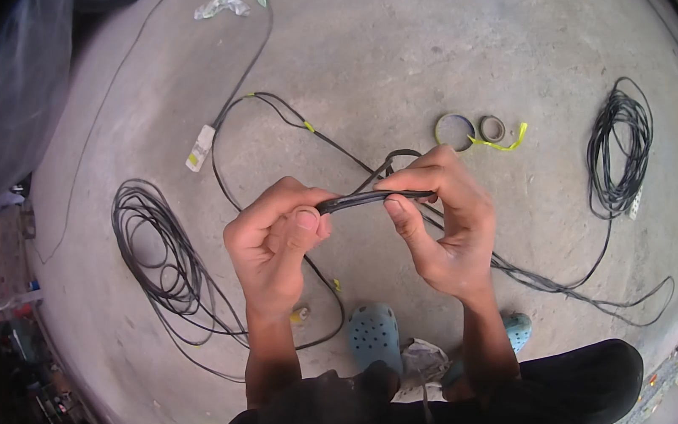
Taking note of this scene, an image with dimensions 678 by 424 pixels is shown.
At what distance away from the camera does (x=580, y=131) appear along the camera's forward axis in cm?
38.3

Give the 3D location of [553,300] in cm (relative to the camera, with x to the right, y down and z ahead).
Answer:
(53.6, 21.4, 46.0)

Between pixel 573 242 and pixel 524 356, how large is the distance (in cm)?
33.4

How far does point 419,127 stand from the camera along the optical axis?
1.569ft

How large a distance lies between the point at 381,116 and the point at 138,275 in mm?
877

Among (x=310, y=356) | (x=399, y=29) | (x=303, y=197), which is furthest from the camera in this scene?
(x=310, y=356)

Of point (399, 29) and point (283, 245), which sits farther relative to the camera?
point (399, 29)

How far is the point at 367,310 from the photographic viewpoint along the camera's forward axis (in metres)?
0.505

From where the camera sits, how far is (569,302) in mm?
447

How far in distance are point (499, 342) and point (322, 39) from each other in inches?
25.11

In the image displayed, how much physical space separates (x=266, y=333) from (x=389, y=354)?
0.367 metres

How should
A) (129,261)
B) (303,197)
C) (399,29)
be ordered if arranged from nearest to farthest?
(303,197) < (399,29) < (129,261)

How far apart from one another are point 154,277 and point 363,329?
64.1cm

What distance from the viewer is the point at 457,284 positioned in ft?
0.606

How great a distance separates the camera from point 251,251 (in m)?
0.180

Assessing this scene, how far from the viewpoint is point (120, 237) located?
65.2 cm

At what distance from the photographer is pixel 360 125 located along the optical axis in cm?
50.0

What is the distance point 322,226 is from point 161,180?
2.165 feet

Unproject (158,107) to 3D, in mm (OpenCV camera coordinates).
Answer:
(-542, -322, 600)

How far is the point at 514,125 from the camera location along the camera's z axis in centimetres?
43.0

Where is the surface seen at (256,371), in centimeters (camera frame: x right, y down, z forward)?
(-11.3, 21.1, 28.8)

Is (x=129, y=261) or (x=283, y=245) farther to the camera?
(x=129, y=261)
